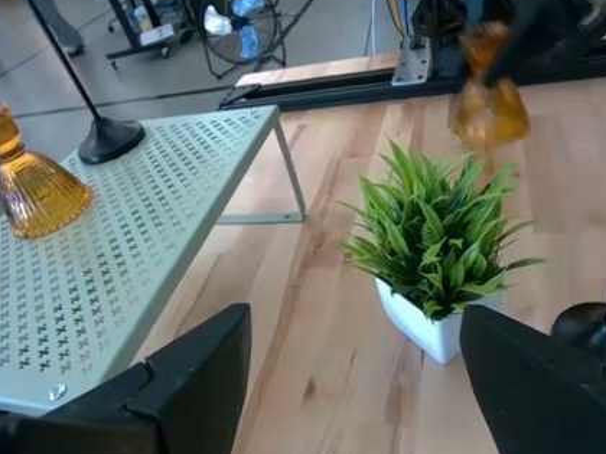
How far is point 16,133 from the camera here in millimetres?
363

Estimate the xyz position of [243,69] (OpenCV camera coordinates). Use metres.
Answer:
(-0.430, -1.128, 3.404)

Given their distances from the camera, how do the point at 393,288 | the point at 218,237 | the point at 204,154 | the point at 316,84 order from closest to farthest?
the point at 393,288, the point at 204,154, the point at 218,237, the point at 316,84

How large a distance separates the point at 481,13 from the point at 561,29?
0.07 meters

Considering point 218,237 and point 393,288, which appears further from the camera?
point 218,237

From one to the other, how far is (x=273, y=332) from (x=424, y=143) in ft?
1.03

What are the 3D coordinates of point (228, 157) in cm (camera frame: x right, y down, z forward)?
(-6.2, -5.8, 39.4)

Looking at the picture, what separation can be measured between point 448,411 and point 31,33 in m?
6.71

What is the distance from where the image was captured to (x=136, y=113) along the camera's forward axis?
3268mm

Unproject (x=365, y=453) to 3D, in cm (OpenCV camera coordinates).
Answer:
(4.3, 15.5, 31.3)

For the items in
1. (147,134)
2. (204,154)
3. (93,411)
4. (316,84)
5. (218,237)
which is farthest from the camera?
(316,84)

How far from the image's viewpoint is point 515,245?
0.42 meters

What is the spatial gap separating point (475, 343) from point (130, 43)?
472.2 centimetres

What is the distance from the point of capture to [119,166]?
17.28 inches

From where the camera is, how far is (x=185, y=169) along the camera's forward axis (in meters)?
0.40

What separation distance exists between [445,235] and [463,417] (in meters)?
0.13

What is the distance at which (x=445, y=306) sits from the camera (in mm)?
290

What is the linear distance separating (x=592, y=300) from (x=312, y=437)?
0.790ft

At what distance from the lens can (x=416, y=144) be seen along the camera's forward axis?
585 millimetres

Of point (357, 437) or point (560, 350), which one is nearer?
point (560, 350)

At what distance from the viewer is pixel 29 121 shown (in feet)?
12.10

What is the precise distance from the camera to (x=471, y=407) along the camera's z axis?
0.32 meters

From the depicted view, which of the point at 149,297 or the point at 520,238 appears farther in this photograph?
the point at 520,238
